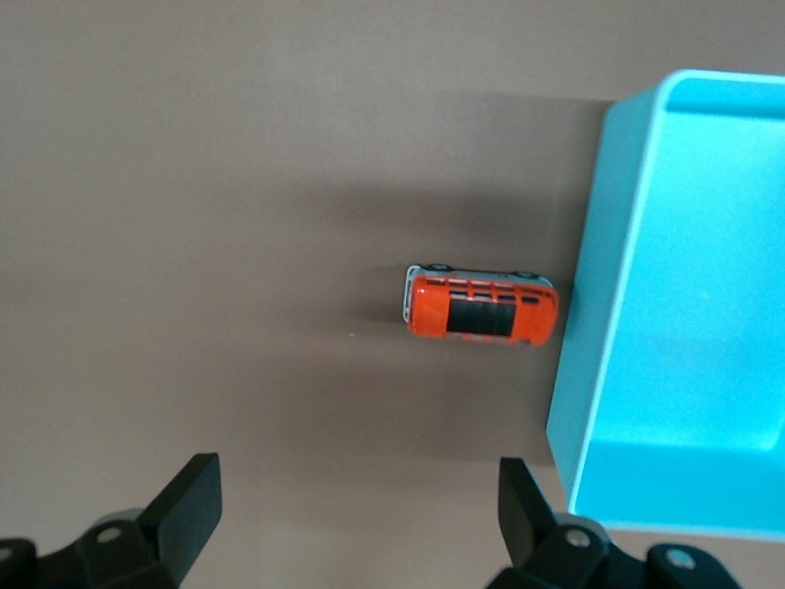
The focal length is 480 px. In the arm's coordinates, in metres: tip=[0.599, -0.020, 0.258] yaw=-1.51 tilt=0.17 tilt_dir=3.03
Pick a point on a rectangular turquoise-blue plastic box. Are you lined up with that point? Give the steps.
Rectangular turquoise-blue plastic box: at (666, 422)
Spot straight below the gripper: (388, 281)
Offset right in the picture ≈ 0.261 m
Offset up in the picture ≈ -0.138 m
Picture right, in the arm's axes = (cos(yaw), sin(yaw)) = (cos(-1.51), sin(-1.51)) = (0.061, -0.998)
Picture up, in the arm's axes = (-sin(yaw), cos(yaw)) = (0.998, 0.061)
Move = offset right × picture right + offset up × picture up = 0.261 × (0.061, -0.998) + (-0.138) × (0.998, 0.061) = (-0.122, -0.269) m
New position = tip + move = (0.599, -0.020) + (-0.122, -0.269) = (0.477, -0.289) m
Length of the move = √((-0.122)² + (-0.269)²) = 0.295 m
Lined up (within 0.02 m)? 0.295 ≥ 0.02, so no
